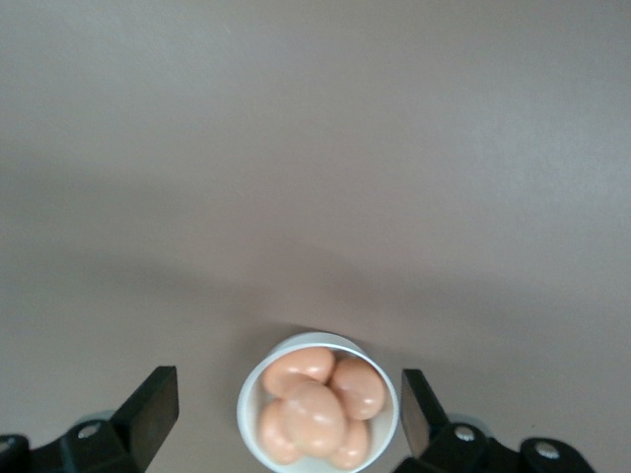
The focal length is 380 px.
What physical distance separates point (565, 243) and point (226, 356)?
0.297 metres

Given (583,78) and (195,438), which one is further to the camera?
(195,438)

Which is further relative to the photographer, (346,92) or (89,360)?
(89,360)

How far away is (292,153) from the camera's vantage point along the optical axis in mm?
292

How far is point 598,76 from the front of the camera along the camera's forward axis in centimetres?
28.4

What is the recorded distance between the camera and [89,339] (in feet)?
1.051

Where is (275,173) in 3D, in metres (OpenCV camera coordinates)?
(-0.033, -0.050, 0.295)

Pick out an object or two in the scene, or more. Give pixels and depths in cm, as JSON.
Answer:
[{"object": "bowl", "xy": [246, 410], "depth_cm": 29.2}]

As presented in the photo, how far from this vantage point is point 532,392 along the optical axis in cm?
33.6

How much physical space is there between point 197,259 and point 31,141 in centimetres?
15.3

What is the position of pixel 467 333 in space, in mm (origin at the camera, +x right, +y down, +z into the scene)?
(128, 81, 324)

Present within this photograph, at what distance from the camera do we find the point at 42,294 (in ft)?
1.022

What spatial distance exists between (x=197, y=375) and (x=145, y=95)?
0.761 ft

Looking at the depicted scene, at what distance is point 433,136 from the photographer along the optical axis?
0.291 m

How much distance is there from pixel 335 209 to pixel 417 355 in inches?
5.71

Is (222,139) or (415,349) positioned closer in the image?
(222,139)

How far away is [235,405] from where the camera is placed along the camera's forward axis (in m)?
0.335

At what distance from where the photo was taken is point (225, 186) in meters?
0.297
